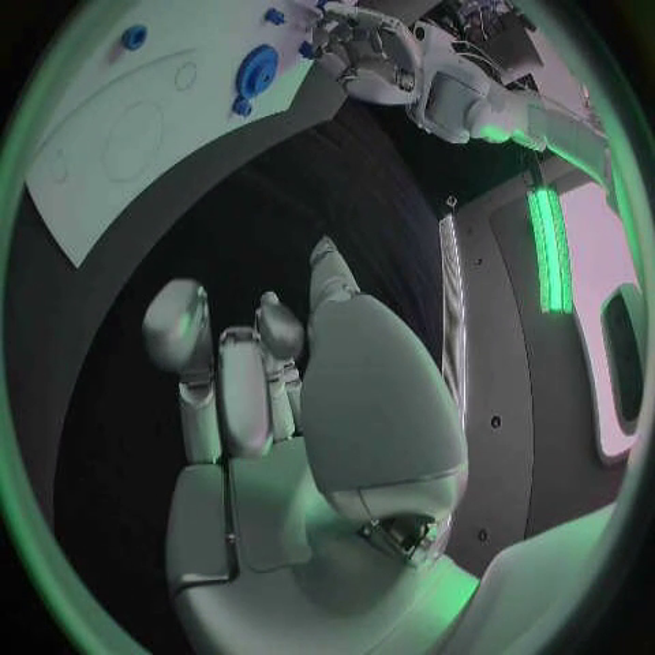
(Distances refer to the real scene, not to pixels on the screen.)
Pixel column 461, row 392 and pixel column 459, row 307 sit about 2 feet from each other.
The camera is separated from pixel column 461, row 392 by 4 feet.
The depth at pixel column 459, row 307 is 5 feet.
